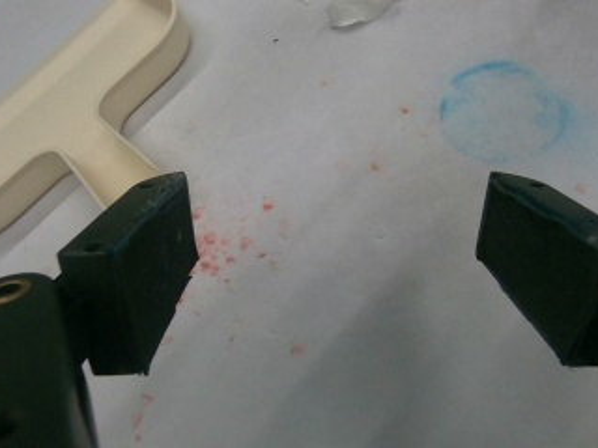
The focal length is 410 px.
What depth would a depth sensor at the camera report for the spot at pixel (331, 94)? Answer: Approx. 18.3 cm.
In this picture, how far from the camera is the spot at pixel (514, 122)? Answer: Approx. 15.1 cm.
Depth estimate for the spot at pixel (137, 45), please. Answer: Approx. 24.3 cm.
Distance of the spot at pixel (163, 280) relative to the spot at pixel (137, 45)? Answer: Approx. 20.3 cm.
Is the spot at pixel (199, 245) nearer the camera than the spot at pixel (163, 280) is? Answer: No.
